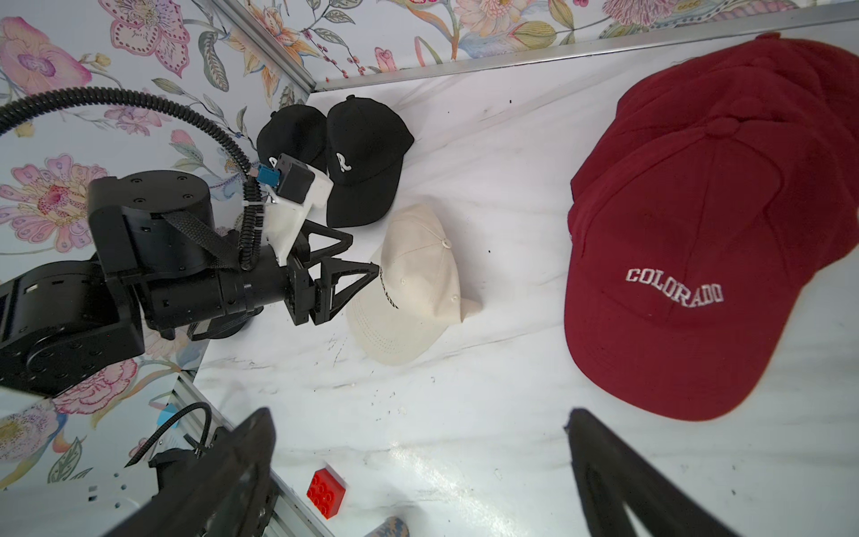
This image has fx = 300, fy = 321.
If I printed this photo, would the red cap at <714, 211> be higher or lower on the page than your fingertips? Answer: In the photo, the red cap at <714, 211> appears higher than the fingertips.
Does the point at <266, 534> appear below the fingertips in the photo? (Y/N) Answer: Y.
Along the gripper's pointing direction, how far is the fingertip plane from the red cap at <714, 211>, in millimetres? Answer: 137 millimetres or so.
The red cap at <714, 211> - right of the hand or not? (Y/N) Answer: Y
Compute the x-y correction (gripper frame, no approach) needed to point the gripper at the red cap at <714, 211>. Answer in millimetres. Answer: It's 202 millimetres right and 22 millimetres up.
